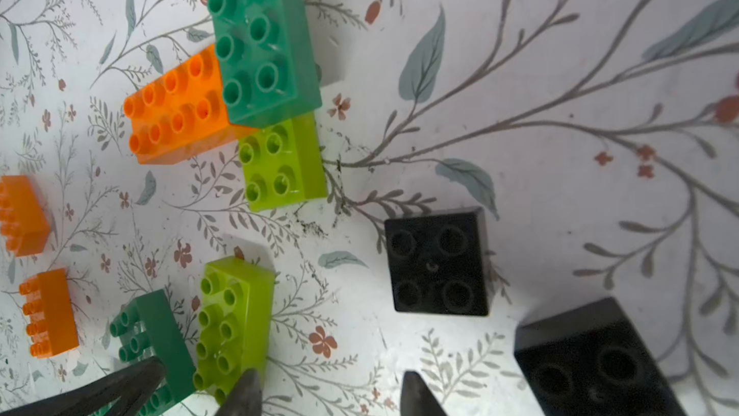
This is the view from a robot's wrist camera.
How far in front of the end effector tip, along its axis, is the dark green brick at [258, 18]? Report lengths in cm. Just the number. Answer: 6.9
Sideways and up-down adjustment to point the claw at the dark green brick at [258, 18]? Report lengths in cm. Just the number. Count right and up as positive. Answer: (-2.6, 8.6)
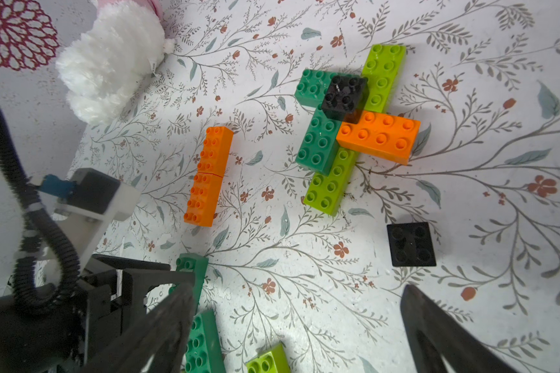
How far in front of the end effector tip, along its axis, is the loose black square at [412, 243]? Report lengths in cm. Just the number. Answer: 7.2
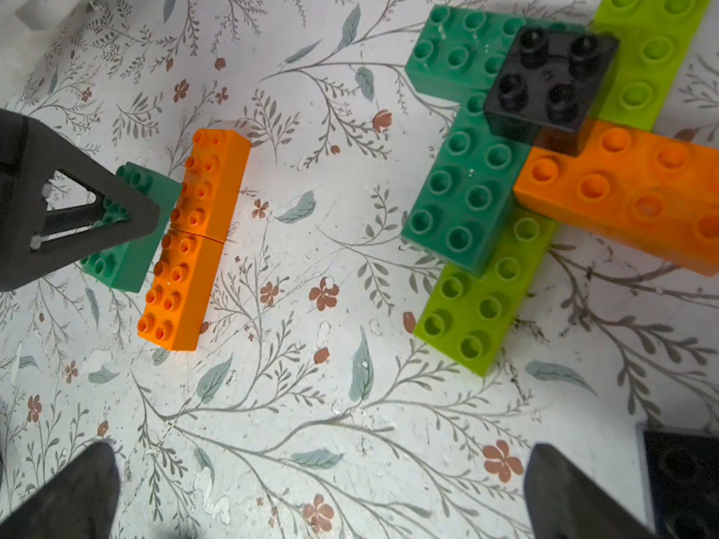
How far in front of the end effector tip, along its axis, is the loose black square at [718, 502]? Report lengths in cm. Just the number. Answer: 1.9
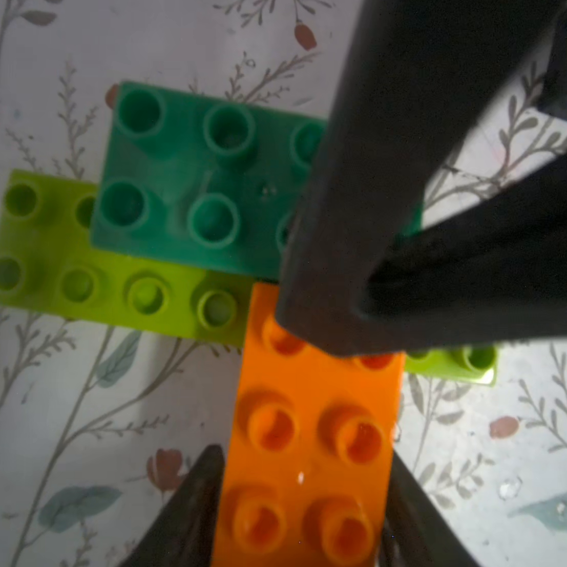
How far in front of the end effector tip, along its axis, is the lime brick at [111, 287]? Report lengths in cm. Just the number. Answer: 1.1
